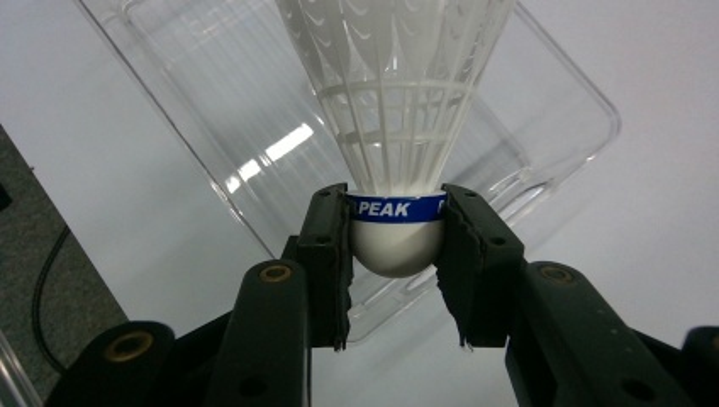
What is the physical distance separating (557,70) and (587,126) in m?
0.04

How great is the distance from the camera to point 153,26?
240 millimetres

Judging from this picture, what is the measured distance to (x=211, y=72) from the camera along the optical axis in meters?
0.24

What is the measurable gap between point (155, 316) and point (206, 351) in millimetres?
181

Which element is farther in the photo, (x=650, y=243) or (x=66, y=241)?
(x=66, y=241)

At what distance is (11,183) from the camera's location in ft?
2.71

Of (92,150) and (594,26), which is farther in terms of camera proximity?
(594,26)

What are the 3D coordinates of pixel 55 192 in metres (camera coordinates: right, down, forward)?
(-0.187, -0.007, 0.224)

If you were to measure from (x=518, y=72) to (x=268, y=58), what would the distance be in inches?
6.48

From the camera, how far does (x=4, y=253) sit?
80.6cm

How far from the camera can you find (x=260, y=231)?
22.3 cm

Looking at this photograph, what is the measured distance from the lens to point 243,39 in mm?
240

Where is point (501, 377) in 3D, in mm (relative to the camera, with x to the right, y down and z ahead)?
(83, 102, 216)

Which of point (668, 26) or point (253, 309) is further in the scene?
point (668, 26)

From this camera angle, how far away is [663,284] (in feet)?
0.74

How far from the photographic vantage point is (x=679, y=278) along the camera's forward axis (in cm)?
22.7

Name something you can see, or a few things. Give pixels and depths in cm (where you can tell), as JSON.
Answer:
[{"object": "bin", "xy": [543, 128], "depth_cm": 23.8}, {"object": "white plastic shuttlecock", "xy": [399, 128]}]

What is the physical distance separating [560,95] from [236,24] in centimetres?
21.9
